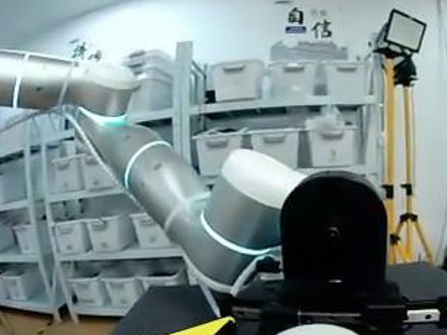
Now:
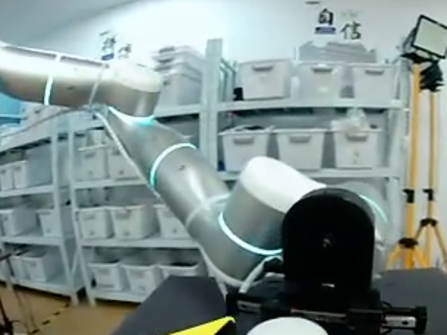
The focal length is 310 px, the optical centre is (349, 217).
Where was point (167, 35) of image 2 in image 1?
[137, 41]
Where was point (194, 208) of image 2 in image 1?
[172, 209]
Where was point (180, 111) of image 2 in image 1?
[152, 117]
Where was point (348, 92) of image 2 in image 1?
[321, 90]
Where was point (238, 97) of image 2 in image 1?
[210, 100]
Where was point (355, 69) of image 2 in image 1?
[327, 67]
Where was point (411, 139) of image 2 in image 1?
[387, 135]
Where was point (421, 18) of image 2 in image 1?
[393, 12]
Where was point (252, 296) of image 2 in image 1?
[249, 300]
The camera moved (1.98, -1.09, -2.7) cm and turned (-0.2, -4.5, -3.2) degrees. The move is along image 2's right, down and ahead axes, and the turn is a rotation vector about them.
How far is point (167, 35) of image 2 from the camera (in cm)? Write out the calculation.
In image 1: (137, 41)
Lens distortion: too large to triangulate
Estimated depth ≈ 185.8 cm
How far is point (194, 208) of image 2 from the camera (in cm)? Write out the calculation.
In image 1: (172, 209)
Lens distortion: too large to triangulate
Estimated depth ≈ 39.3 cm
